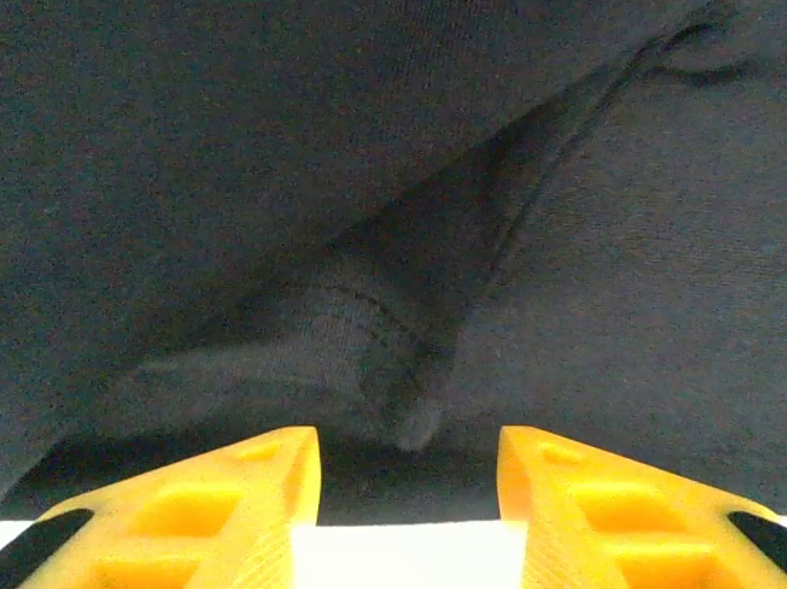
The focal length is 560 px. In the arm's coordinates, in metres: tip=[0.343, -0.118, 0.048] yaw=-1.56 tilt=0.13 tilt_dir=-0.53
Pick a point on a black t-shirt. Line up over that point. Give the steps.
Black t-shirt: pixel (408, 320)
Where the gripper would land: (399, 372)
Gap right in the picture ≈ 0.002 m
Gap up in the picture ≈ 0.012 m
Picture right, in the arm's axes = (cos(yaw), sin(yaw)) = (cos(-1.56), sin(-1.56)) = (0.011, -1.000)
Picture up, in the arm's axes = (-sin(yaw), cos(yaw)) = (1.000, 0.011)
Move = gap right × picture right + gap up × picture up = 0.002 × (0.011, -1.000) + 0.012 × (1.000, 0.011) = (0.012, -0.002) m
Target = tip + move = (0.343, -0.118) + (0.012, -0.002) = (0.355, -0.120) m
Length of the move = √(0.012² + (-0.002)²) = 0.012 m
Lined up before moving (within 0.02 m)? 0.012 < 0.02, so yes
